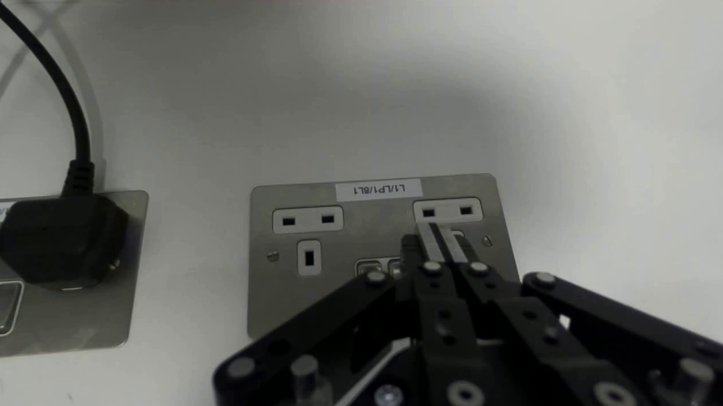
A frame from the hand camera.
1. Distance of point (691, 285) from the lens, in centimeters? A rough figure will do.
Roughly 22 centimeters.
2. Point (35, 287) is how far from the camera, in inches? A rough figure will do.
Roughly 8 inches from the viewpoint.
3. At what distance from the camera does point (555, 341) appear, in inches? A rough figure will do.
It's about 4 inches away.
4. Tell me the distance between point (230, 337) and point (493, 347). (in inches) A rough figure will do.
Approximately 6 inches.
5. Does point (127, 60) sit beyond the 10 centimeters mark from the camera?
yes
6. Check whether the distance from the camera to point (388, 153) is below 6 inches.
no
